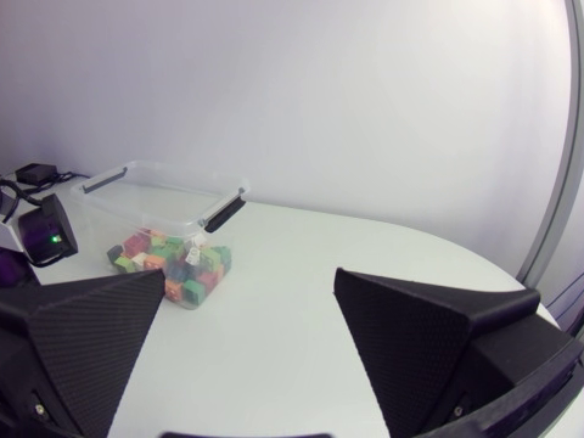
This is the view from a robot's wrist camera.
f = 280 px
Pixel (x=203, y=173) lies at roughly 474 mm from the camera.
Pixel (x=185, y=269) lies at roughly 361 mm from the camera.
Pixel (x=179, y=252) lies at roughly 340 mm from the camera.
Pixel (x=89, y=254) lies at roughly 484 mm from the camera.
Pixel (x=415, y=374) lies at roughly 58 mm from the camera.
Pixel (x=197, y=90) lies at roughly 671 mm from the camera.
